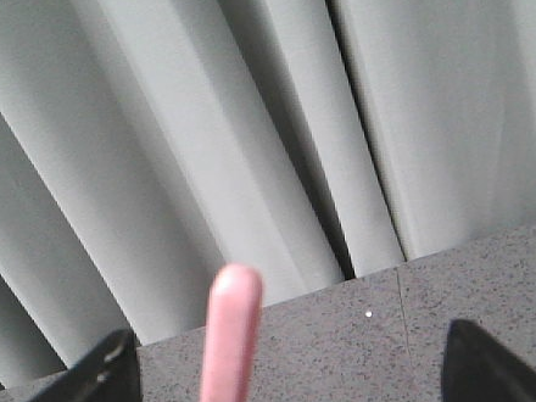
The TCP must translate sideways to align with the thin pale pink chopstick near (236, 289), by 0.01 metres left.
